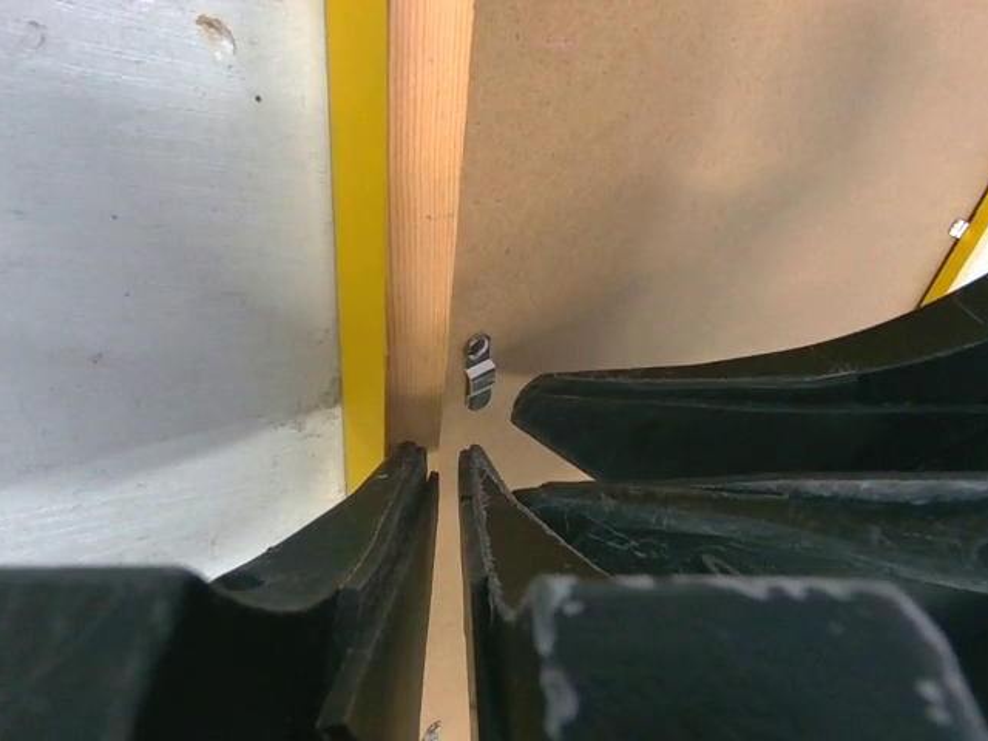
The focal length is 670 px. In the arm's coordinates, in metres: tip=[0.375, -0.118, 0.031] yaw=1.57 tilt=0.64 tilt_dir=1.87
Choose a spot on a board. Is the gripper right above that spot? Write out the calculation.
Board: pixel (709, 170)
Where the gripper would land: (392, 401)
Error right in the image ≈ 0.094 m
Error up in the image ≈ 0.038 m
Image right, in the arm's axes = (cos(yaw), sin(yaw)) = (cos(1.57), sin(1.57)) = (0.001, 1.000)
Image up, in the arm's axes = (-sin(yaw), cos(yaw)) = (-1.000, 0.001)
Move = error right * image right + error up * image up = 0.094 * (0.001, 1.000) + 0.038 * (-1.000, 0.001) = (-0.038, 0.094) m
Goal = tip + move = (0.375, -0.118) + (-0.038, 0.094) = (0.337, -0.024) m
Distance to move = sqrt((-0.038)^2 + 0.094^2) = 0.101 m
Lined up (within 0.02 m)? 0.101 >= 0.02, so no
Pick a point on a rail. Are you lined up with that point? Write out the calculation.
Rail: pixel (428, 186)
Where the gripper would land: (392, 401)
Error right in the image ≈ 0.002 m
Error up in the image ≈ 0.060 m
Image right, in the arm's axes = (cos(yaw), sin(yaw)) = (cos(1.57), sin(1.57)) = (0.001, 1.000)
Image up, in the arm's axes = (-sin(yaw), cos(yaw)) = (-1.000, 0.001)
Move = error right * image right + error up * image up = 0.002 * (0.001, 1.000) + 0.060 * (-1.000, 0.001) = (-0.060, 0.002) m
Goal = tip + move = (0.375, -0.118) + (-0.060, 0.002) = (0.315, -0.116) m
Distance to move = sqrt((-0.060)^2 + 0.002^2) = 0.060 m
Lined up (within 0.02 m)? 0.060 >= 0.02, so no
